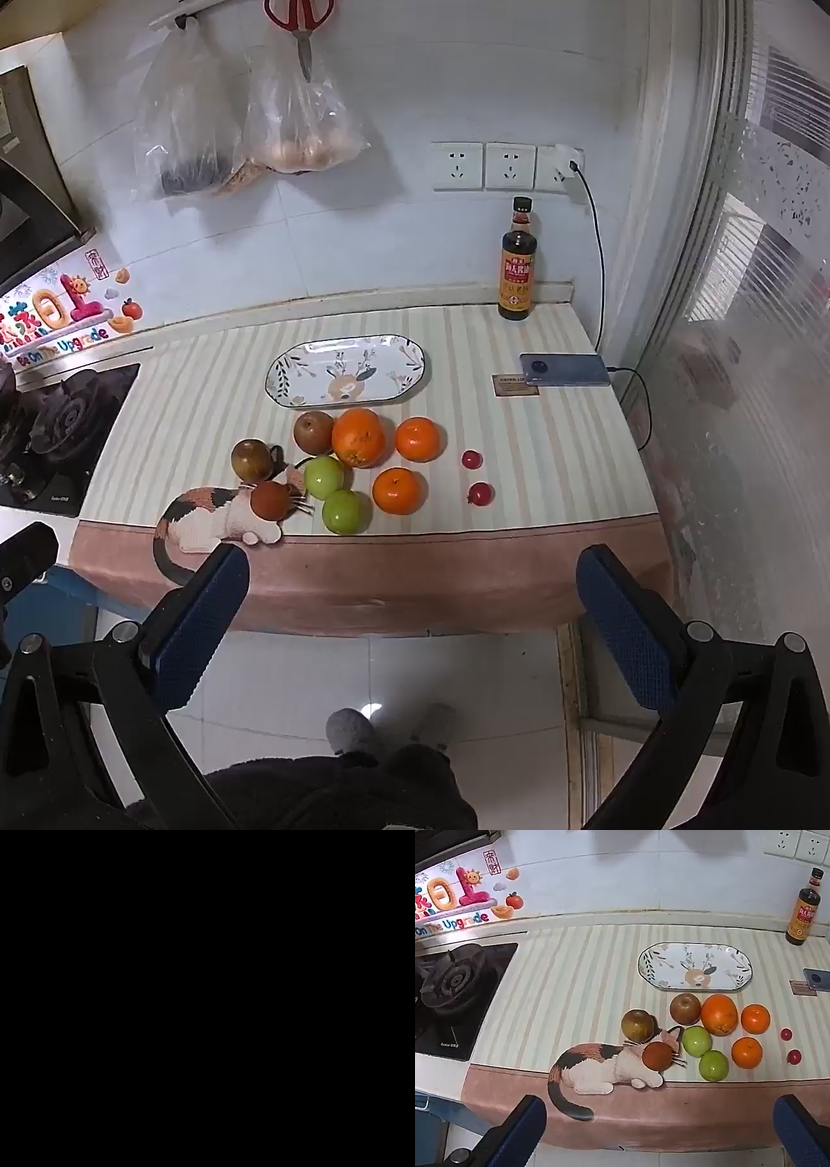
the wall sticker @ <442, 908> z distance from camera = 0.802 metres
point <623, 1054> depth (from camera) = 0.551 metres
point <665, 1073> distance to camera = 0.514 metres
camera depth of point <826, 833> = 0.461 metres
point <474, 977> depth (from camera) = 0.719 metres
